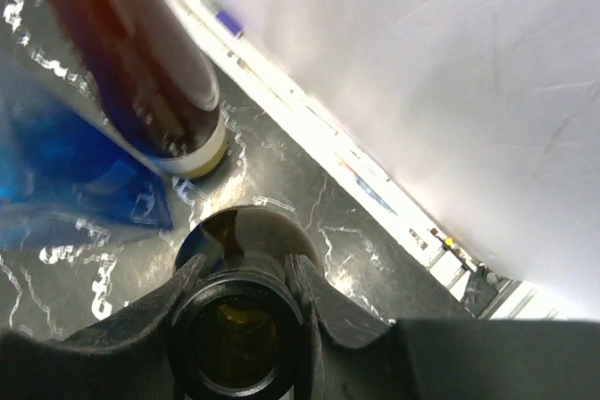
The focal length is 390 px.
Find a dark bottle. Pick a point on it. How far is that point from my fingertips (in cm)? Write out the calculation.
Where the fingertips would meet: at (249, 264), depth ≈ 14.9 cm
Dark bottle: at (145, 60), depth ≈ 16.6 cm
Ahead = object depth − fingertip depth = 16.6 − 14.9 = 1.7 cm
Right of the fingertips ≈ -4.6 cm
Down from the fingertips ≈ -8.6 cm
Total distance = √(ahead² + right² + down²) = √(1.7² + (-4.6)² + (-8.6)²) = 9.9 cm
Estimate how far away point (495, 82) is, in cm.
20.7
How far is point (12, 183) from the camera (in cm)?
12.5
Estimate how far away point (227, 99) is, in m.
0.381
